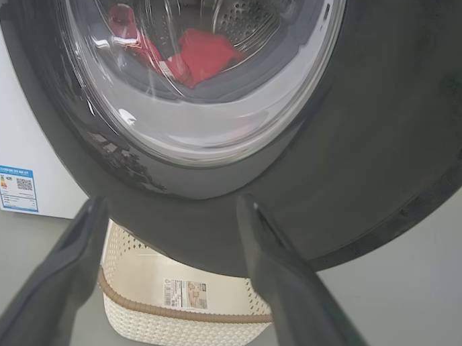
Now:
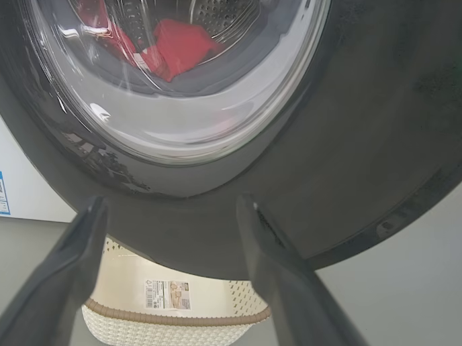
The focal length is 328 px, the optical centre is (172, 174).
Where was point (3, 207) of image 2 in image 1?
[32, 205]
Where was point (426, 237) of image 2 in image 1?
[448, 248]
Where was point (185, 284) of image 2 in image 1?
[202, 285]
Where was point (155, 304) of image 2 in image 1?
[173, 303]
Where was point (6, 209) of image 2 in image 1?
[34, 207]
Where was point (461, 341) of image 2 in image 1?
out of view
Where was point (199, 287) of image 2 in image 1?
[217, 288]
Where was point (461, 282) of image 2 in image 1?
out of view
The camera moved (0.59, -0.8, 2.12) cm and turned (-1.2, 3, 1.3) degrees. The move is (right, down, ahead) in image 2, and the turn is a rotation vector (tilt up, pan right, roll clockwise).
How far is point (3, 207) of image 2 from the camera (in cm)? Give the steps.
Match in image 1: (32, 205)
Lens distortion: small
Corrected for the turn = (32, 205) rotated by (1.2, -3, -1.3) degrees = (12, 202)
Parallax in x = 12 - 3 = 9 px, too small to triangulate
Depth by eye ≈ 58.9 cm
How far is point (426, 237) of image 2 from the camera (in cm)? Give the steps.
Match in image 1: (448, 248)
Lens distortion: too large to triangulate
Depth by eye ≈ 82.8 cm
